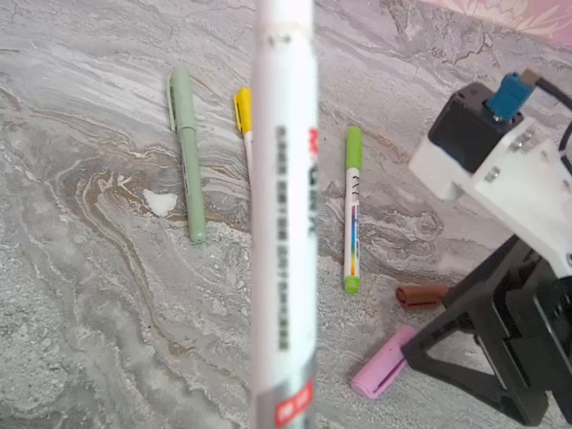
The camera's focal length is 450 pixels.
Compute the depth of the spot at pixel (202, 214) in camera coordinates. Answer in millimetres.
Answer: 286
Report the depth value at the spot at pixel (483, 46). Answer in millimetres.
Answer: 566
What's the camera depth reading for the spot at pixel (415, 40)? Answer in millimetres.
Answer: 516
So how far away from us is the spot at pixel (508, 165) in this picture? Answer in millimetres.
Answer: 218
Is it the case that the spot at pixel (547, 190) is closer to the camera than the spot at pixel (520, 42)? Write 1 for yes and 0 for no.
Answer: 1
